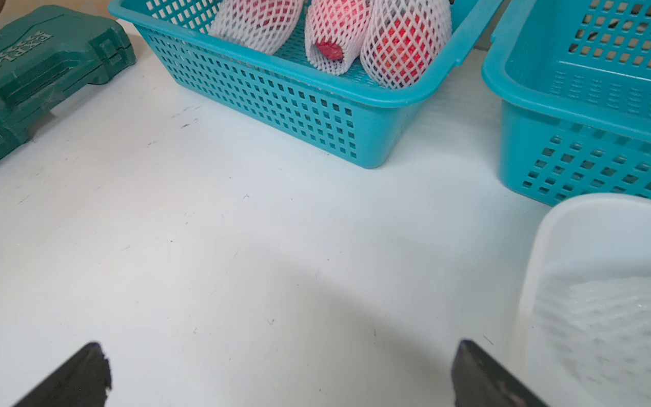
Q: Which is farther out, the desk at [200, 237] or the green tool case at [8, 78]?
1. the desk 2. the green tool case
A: 2.
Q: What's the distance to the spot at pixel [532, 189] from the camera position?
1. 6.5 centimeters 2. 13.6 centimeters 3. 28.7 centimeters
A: 3.
